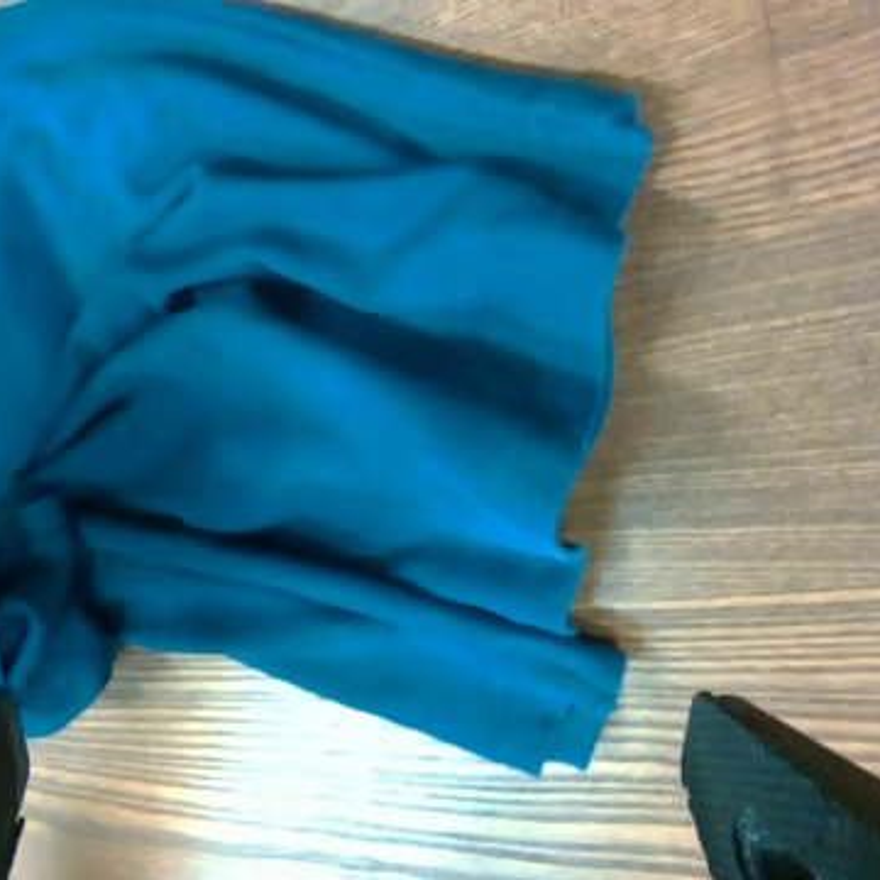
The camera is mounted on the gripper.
(1) hmm, the shirt seen at 279,367... left of my hand or right?
Solution: left
(2) Along the approach vector, what's the offset from the TCP to the shirt seen at 279,367? [mm]
Solution: 202 mm
